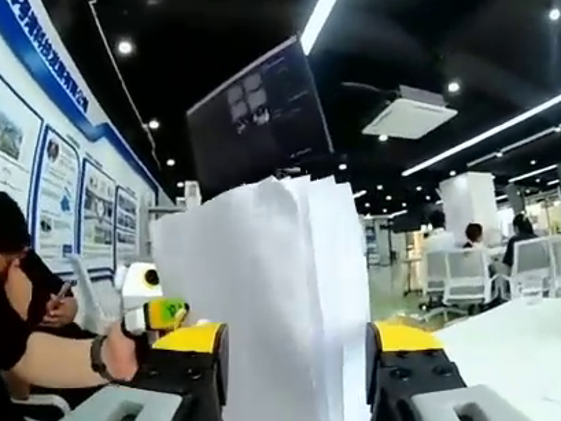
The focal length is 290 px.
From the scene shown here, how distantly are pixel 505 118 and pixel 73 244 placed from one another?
567.9cm

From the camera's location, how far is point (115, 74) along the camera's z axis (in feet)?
8.198

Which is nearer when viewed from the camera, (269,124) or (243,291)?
(243,291)

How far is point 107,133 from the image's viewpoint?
2823mm

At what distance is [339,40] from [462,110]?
2237mm

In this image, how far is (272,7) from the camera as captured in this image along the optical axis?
1993 mm

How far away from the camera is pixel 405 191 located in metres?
5.384

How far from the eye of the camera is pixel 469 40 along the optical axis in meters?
2.062

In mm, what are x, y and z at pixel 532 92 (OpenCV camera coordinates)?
(3440, -1572, 2568)

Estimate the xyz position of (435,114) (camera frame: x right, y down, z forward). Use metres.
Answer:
(1.820, -1.119, 2.922)

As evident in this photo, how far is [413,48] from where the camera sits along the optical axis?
234.6 cm

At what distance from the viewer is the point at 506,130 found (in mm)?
3661

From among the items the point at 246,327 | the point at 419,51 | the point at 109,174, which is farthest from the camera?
the point at 109,174

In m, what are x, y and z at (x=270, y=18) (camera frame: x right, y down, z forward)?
(-0.104, -1.665, 2.119)

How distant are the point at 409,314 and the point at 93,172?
448.7 centimetres

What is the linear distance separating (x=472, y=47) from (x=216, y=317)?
3313 millimetres

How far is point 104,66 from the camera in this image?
2320mm

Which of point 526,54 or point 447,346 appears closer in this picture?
point 447,346

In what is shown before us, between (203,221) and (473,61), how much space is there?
3.452m

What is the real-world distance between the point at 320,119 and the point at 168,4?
216.1 centimetres

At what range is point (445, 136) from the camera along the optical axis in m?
4.077

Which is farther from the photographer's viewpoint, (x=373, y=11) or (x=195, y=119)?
(x=373, y=11)

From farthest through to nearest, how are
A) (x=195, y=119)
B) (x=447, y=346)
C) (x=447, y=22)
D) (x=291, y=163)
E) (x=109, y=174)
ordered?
(x=109, y=174)
(x=447, y=22)
(x=195, y=119)
(x=291, y=163)
(x=447, y=346)
